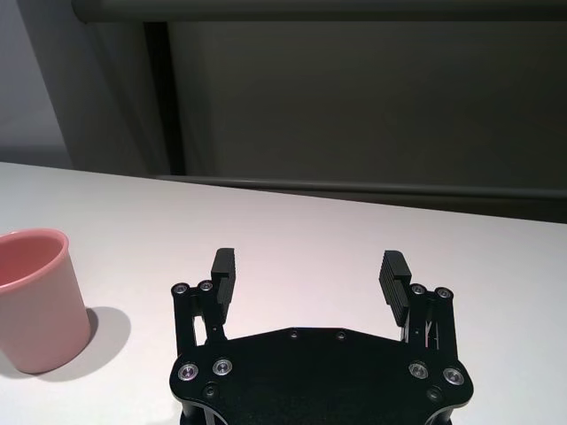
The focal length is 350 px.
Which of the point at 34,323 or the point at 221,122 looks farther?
the point at 221,122

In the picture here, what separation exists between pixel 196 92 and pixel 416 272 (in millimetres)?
753

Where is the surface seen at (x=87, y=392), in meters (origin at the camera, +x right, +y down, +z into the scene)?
(-0.132, 0.118, 0.231)

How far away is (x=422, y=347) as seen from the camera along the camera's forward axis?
0.374ft

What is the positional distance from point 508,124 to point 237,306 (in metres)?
0.845

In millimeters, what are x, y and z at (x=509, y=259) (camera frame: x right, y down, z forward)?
(229, 44, 353)

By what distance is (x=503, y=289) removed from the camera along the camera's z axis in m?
0.316

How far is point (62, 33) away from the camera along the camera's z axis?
57.7cm

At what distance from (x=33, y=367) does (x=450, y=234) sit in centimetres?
40.1

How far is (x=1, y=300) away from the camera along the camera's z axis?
197 millimetres

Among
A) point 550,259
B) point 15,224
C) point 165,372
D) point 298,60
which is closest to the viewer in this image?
point 165,372

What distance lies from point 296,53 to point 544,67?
1.809 ft

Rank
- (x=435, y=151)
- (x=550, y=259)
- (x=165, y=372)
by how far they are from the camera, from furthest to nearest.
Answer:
(x=435, y=151)
(x=550, y=259)
(x=165, y=372)

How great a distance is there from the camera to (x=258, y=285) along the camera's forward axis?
321 mm

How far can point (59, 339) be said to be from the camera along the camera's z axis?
23.7cm

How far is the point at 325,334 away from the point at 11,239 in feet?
0.784

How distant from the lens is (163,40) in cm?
86.4

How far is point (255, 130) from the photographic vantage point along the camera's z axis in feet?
3.007

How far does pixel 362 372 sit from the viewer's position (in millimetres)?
105

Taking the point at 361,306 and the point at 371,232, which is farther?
the point at 371,232

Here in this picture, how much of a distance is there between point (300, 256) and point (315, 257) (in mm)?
15

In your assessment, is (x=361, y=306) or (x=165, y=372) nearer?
(x=165, y=372)

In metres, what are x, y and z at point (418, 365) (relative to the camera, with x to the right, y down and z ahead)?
(0.042, 0.047, 0.110)
